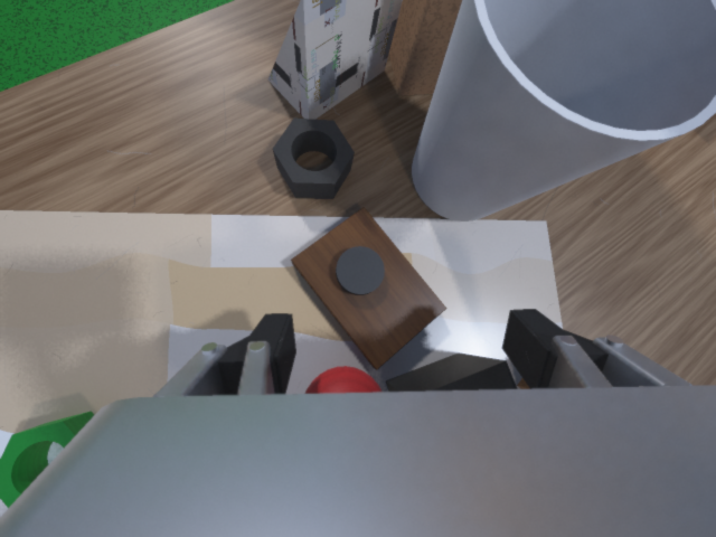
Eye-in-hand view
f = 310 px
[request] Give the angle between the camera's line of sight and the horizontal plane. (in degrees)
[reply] 77
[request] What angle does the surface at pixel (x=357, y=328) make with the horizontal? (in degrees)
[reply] 0
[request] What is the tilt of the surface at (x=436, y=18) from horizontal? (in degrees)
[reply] 90
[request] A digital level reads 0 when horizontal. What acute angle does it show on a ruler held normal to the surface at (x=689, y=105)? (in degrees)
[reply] 7
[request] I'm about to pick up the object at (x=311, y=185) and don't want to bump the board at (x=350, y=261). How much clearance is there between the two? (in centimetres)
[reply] 1.8
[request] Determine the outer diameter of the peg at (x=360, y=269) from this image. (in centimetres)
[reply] 2.5
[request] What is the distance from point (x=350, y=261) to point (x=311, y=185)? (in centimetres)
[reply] 4.7
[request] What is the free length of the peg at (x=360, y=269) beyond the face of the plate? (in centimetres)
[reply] 0.6
